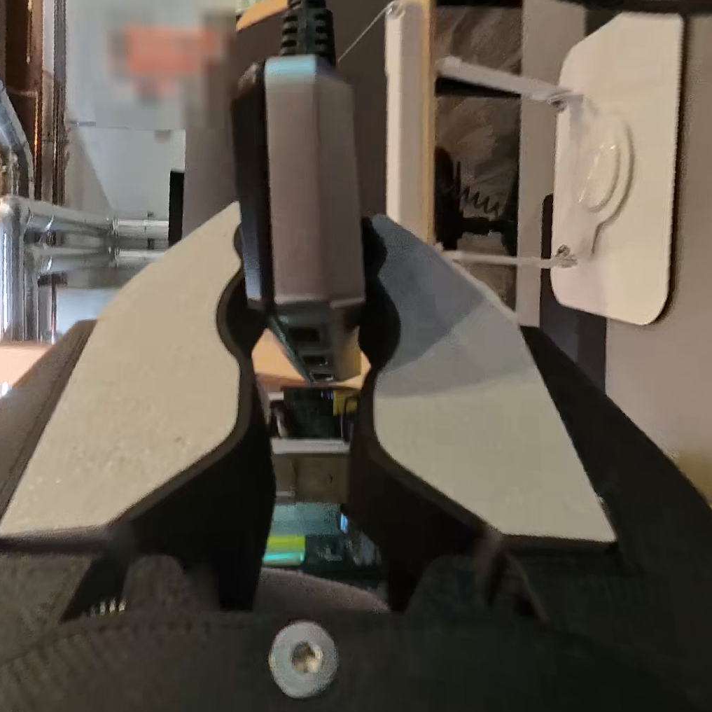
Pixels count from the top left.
measured depth of the grey switch at (x=310, y=177): 80 millimeters
measured depth of the spot at (x=261, y=547): 170 millimeters
measured depth of the white plate at (x=619, y=155): 414 millimeters
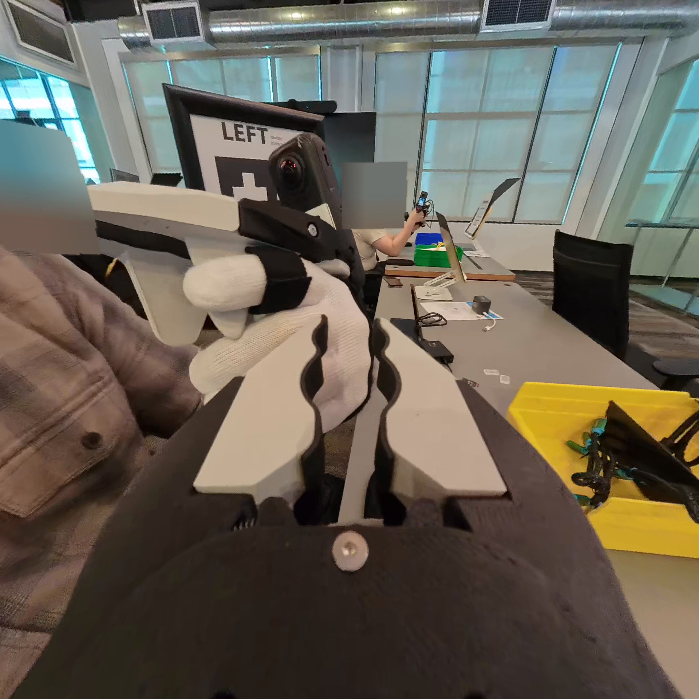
measured depth of the yellow bin at (x=560, y=408): 486 millimeters
measured depth of the spot at (x=372, y=250): 2163 millimeters
measured depth of the grey table at (x=529, y=340): 998 millimeters
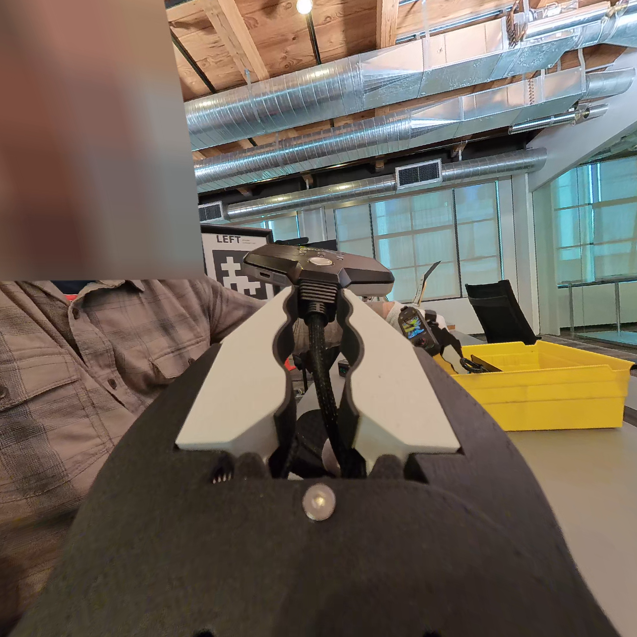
measured depth of the black switch at (x=317, y=268): 154 millimeters
measured depth of the spot at (x=580, y=84): 2673 millimeters
measured depth of the spot at (x=133, y=418): 316 millimeters
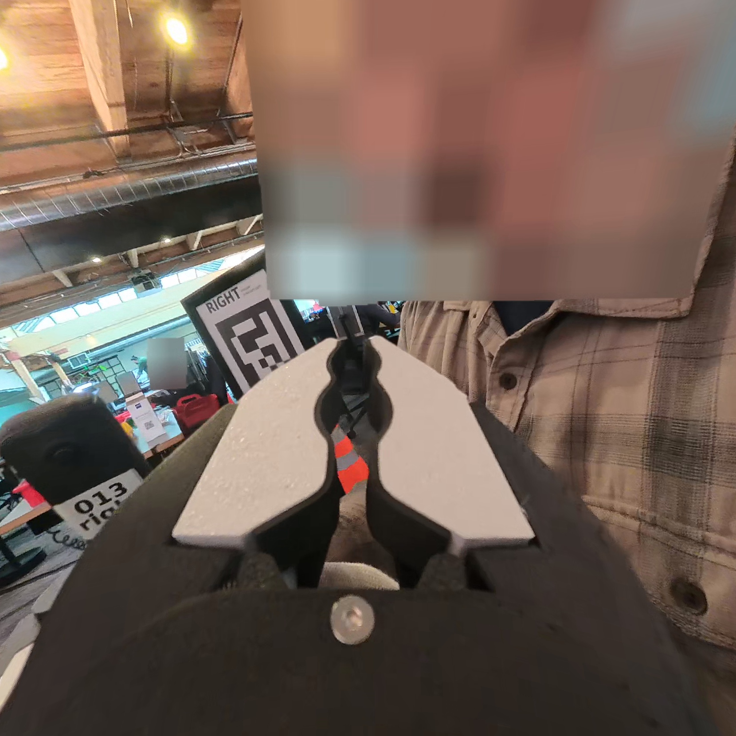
measured depth of the spot at (x=555, y=525): 66 millimeters
measured depth of the tan plaid button shirt at (x=620, y=429): 193 millimeters
measured depth of the spot at (x=452, y=552): 62 millimeters
